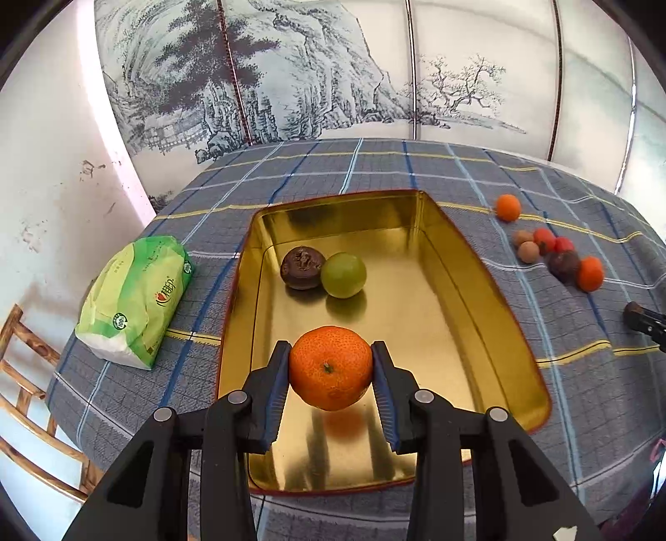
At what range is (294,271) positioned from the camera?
8.51 inches

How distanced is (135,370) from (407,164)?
49.7 centimetres

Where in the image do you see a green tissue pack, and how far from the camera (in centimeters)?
(135,300), 17.8 centimeters

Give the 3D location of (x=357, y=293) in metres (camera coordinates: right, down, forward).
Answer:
(0.021, 0.009, 0.208)

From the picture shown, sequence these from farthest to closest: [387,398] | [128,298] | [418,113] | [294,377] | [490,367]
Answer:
[418,113]
[128,298]
[490,367]
[294,377]
[387,398]

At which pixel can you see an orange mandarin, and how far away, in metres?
[330, 367], 0.099 metres

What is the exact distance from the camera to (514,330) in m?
0.124

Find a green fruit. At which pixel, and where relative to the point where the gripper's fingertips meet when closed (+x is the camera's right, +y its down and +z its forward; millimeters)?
(344, 275), offset (10, -40, 67)

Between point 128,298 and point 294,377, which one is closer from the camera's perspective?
point 294,377

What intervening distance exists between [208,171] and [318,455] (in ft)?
2.030

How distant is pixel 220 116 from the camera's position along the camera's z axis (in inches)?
23.39

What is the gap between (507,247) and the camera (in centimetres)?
23.9

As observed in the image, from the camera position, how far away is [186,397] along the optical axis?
16.1 cm

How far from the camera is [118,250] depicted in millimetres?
740

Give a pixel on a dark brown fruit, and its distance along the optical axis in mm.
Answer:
(302, 267), 215 mm

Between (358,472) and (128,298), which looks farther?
(128,298)

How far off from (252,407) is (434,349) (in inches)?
5.73

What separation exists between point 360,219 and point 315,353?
0.193 metres

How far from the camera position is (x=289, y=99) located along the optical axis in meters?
0.574

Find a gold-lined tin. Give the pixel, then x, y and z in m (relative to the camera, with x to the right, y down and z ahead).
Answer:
[479,300], at (0.109, 0.013, 0.166)

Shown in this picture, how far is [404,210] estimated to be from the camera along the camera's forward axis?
0.842 ft

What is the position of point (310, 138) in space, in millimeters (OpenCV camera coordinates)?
(-62, -425, 668)
